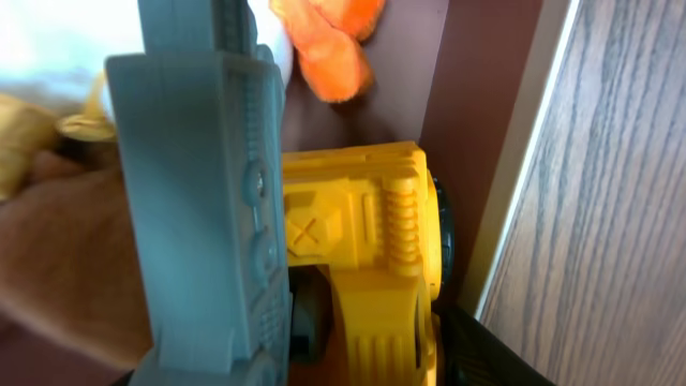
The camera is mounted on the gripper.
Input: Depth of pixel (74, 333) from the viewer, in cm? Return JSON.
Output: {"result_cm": 10.5}
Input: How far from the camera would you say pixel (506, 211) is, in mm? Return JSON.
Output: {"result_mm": 98}
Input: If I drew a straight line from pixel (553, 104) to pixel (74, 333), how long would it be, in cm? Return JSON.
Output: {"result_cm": 22.0}
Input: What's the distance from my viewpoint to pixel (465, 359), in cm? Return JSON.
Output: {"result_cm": 7.3}
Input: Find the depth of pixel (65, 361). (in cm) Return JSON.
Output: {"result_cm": 15.2}
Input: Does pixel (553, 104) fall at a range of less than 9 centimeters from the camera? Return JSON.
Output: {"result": false}
